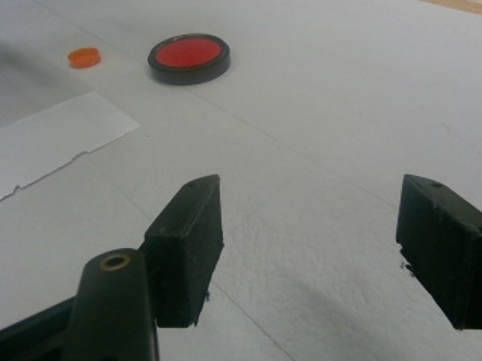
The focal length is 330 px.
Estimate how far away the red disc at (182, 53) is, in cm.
27.9
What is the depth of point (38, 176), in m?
0.20
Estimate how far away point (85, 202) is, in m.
0.18
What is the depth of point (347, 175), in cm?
19.2
